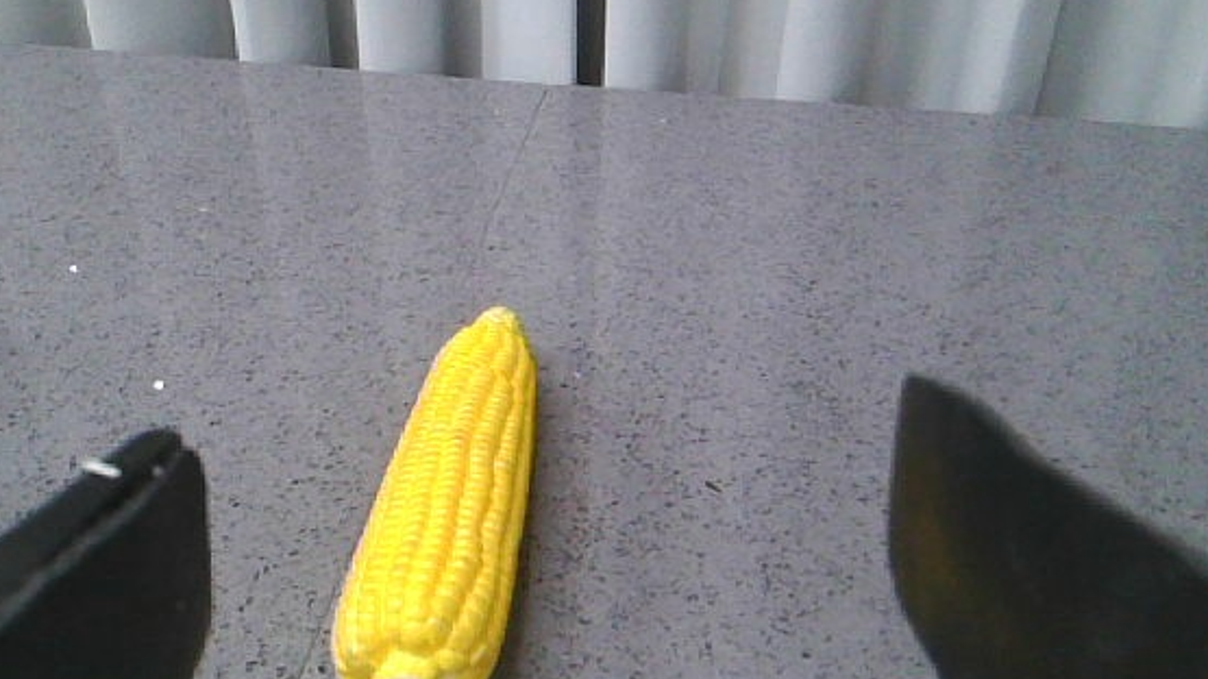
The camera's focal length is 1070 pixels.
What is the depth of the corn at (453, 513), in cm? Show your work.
Physical size ≈ 4.9 cm
Opposite edges: (378, 495), (525, 532)
Size in pixels = √((525 − 378)² + (532 − 495)²) = 152 px
Distance = focal length × physical size ÷ size in pixels = 1070 × 4.9 ÷ 152 = 34.5 cm
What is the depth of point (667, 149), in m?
0.64
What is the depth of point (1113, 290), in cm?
51.5
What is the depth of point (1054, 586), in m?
0.09
